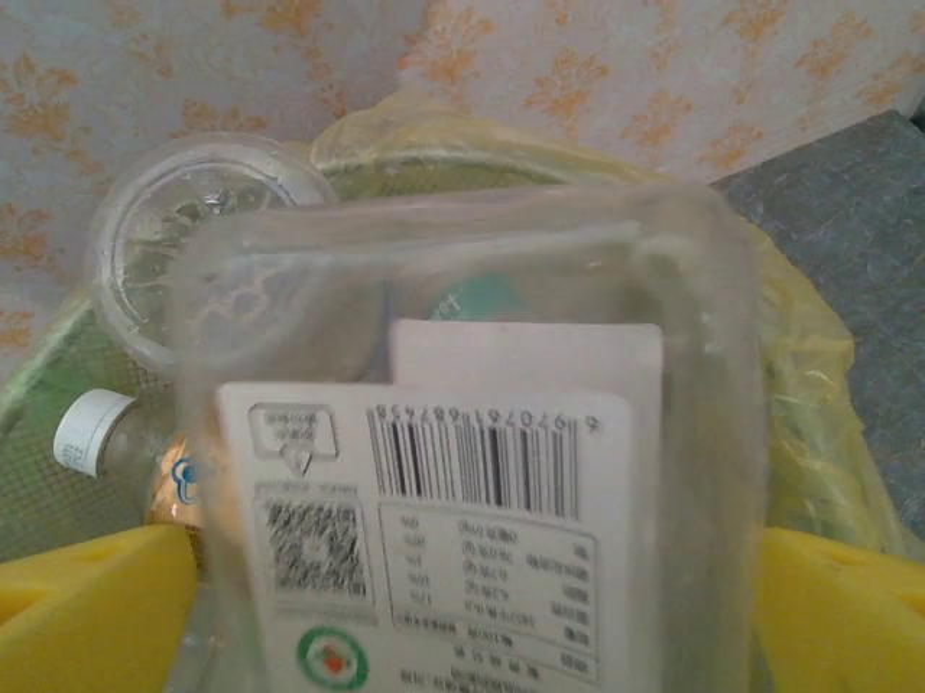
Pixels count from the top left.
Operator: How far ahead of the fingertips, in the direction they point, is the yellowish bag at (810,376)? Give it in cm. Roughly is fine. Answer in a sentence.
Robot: To be level with the yellowish bag at (810,376), the gripper must still advance 5 cm.
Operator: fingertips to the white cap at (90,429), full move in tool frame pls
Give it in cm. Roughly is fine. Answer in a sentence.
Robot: The hand-frame displacement from the fingertips to the white cap at (90,429) is 13 cm to the left, 4 cm down and 9 cm forward.
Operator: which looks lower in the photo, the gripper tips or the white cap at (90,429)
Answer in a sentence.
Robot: The gripper tips are lower in the photo.
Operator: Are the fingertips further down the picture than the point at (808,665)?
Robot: No.
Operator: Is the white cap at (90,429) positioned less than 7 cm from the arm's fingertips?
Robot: No
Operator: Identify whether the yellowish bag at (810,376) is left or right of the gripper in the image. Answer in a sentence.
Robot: To reach the yellowish bag at (810,376), the hand has to go right.
